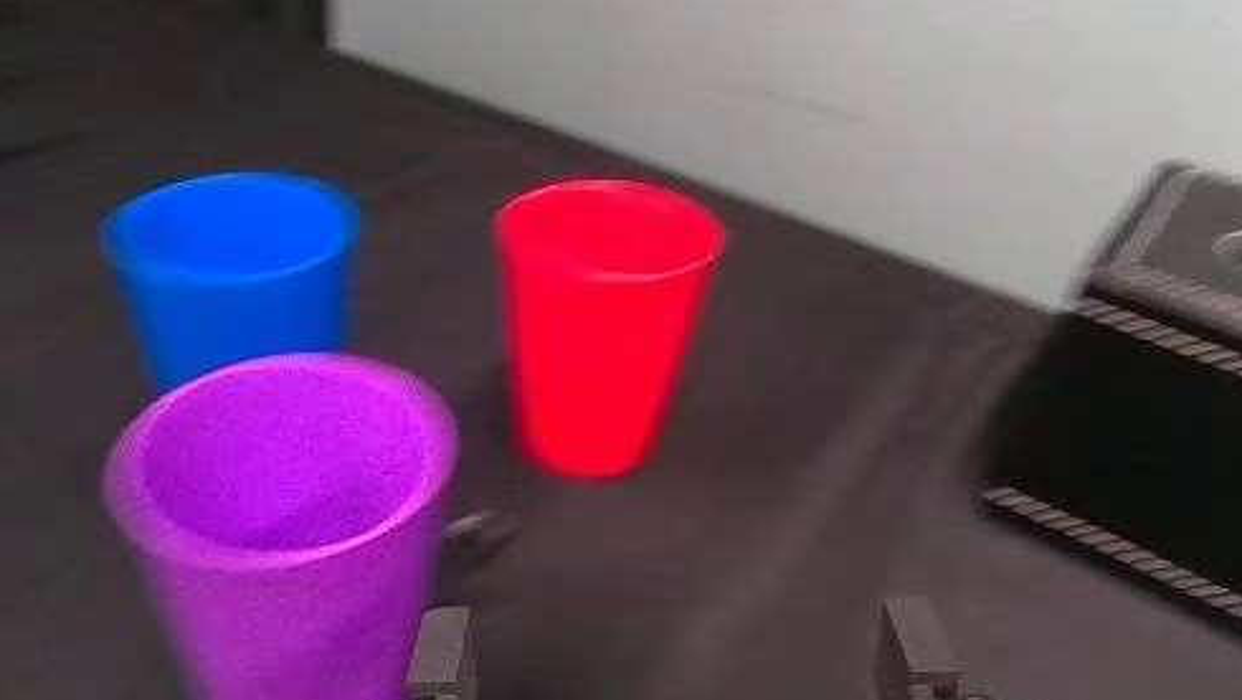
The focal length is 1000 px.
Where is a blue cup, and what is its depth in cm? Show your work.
Pixel: (267, 290)
Edges: (125, 296), (352, 244)
Apparent span = √((352 − 125)² + (296 − 244)²) = 233 px
Real span ≈ 6.2 cm
Distance from the camera = focal length × real span / apparent span = 1000 × 6.2 / 233 = 26.6 cm
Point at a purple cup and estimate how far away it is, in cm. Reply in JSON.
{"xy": [275, 490], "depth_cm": 23.7}
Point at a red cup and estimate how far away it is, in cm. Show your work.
Pixel: (634, 239)
Edges: (610, 181), (610, 475)
Apparent span = 475 − 181 = 294 px
Real span ≈ 9.6 cm
Distance from the camera = focal length × real span / apparent span = 1000 × 9.6 / 294 = 32.7 cm
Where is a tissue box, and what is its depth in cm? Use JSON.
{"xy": [1202, 434], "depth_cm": 28.1}
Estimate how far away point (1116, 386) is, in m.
0.290
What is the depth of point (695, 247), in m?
0.314
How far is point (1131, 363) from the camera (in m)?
0.285
